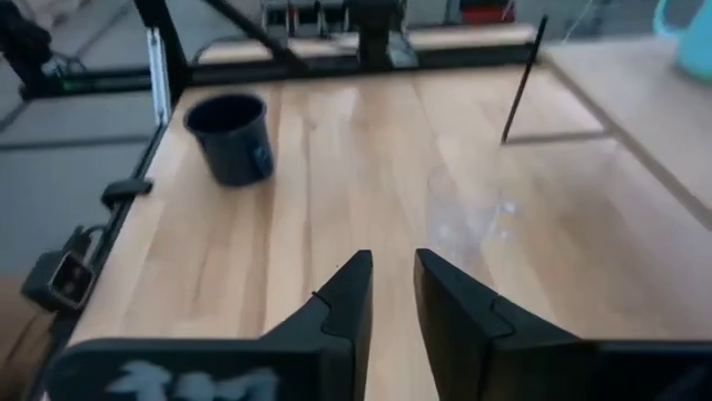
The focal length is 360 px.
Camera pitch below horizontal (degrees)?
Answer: 47
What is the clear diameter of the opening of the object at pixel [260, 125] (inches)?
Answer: 3.4
